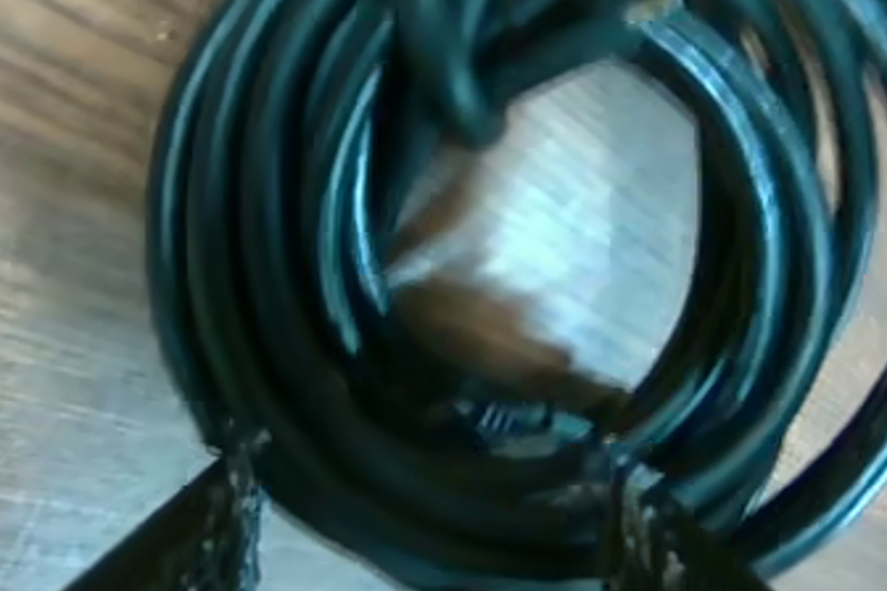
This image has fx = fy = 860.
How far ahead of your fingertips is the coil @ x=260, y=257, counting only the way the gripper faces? 2.3 cm
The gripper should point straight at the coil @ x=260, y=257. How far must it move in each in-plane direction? Left by 2.2 cm / up by 1.9 cm
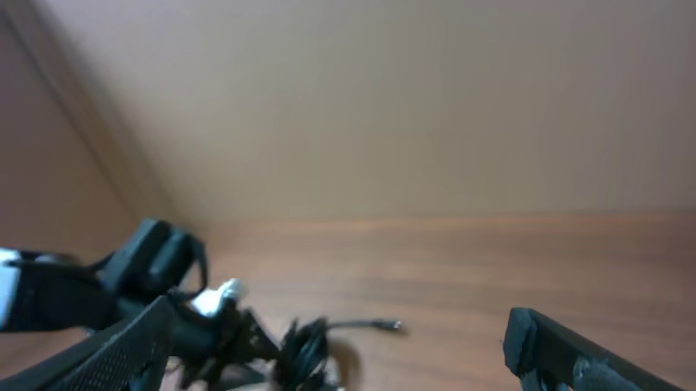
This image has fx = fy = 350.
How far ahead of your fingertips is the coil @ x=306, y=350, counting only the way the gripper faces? 24.3 cm
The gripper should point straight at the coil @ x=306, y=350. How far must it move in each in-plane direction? Left by 4.9 cm / down by 28.4 cm
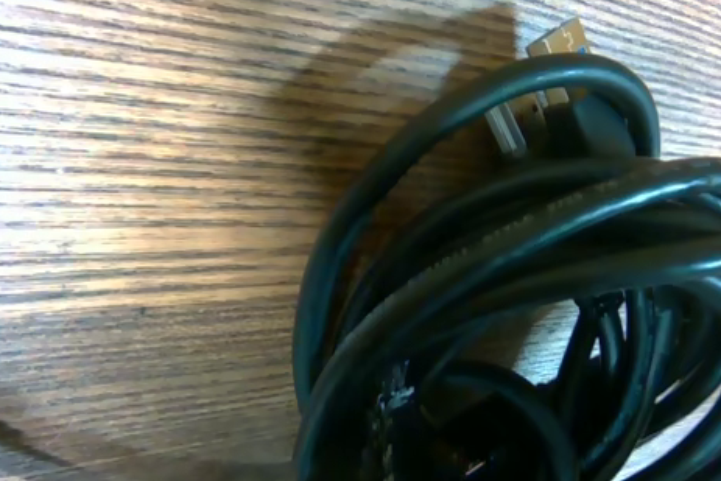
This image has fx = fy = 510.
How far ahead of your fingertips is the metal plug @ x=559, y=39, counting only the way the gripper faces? 3.8 cm
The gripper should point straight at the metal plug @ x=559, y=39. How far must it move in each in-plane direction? Right by 3.6 cm / up by 6.4 cm
